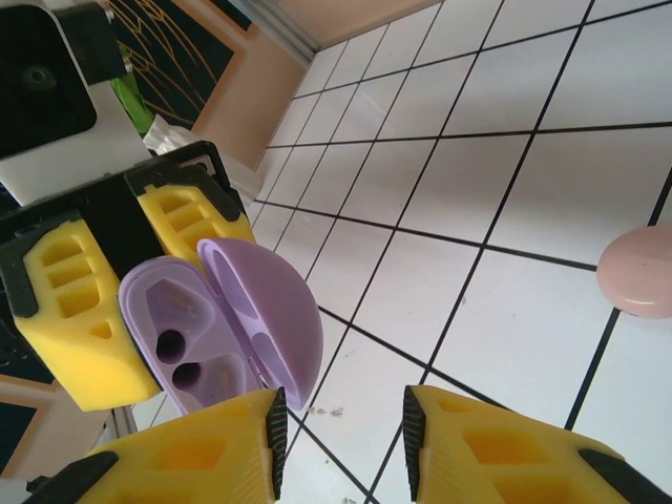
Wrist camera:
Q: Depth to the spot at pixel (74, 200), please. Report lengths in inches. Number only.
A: 5.9
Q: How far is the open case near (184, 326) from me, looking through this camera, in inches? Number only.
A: 4.1
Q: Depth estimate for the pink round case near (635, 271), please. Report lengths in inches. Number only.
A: 8.4
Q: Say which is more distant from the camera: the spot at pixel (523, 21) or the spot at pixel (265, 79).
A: spot at pixel (265, 79)
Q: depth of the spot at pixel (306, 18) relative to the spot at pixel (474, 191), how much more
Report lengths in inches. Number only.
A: 15.6
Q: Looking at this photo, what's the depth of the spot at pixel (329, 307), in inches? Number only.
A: 16.5
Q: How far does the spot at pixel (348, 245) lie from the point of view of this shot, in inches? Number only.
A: 17.3
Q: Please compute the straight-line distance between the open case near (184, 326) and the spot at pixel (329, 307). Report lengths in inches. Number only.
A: 12.5
